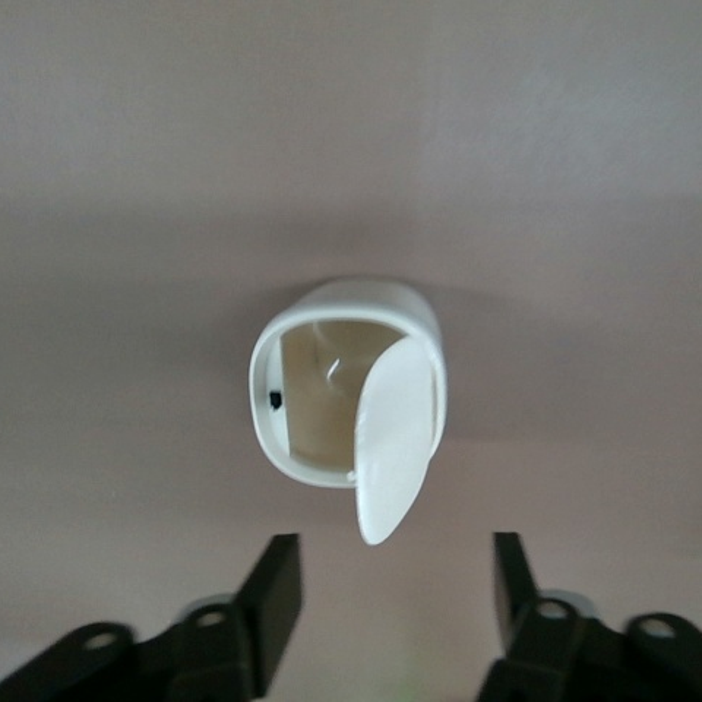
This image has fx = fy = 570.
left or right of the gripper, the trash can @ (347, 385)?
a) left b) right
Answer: a) left
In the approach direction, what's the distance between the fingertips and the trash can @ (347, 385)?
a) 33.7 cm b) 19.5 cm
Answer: a) 33.7 cm
